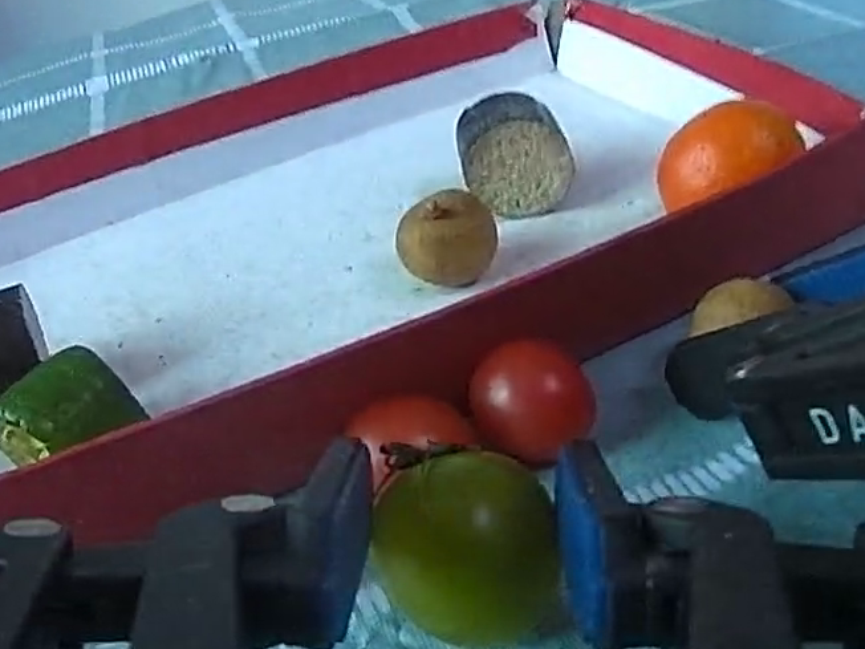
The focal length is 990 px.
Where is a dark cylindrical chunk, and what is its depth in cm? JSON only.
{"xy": [514, 150], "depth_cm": 30.7}
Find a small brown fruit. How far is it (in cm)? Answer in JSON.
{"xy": [447, 234], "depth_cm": 27.4}
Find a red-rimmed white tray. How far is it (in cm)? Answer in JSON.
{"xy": [212, 246], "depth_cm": 32.8}
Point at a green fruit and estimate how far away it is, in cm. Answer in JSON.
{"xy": [463, 532], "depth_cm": 14.8}
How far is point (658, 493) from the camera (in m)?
0.197
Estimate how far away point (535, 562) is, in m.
0.149
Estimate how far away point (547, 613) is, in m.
0.155
